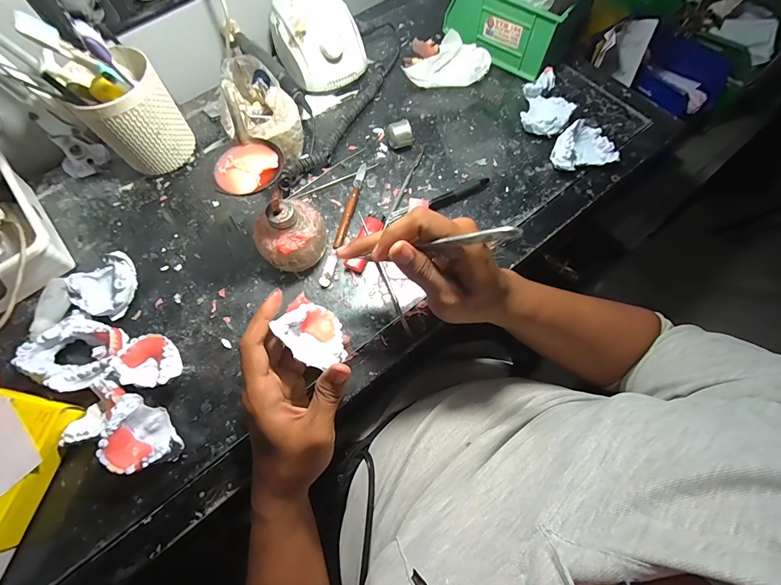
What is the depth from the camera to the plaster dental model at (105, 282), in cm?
38.8
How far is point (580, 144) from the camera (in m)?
0.43
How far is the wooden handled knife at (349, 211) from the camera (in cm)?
43.6
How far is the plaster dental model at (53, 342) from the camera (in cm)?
35.7
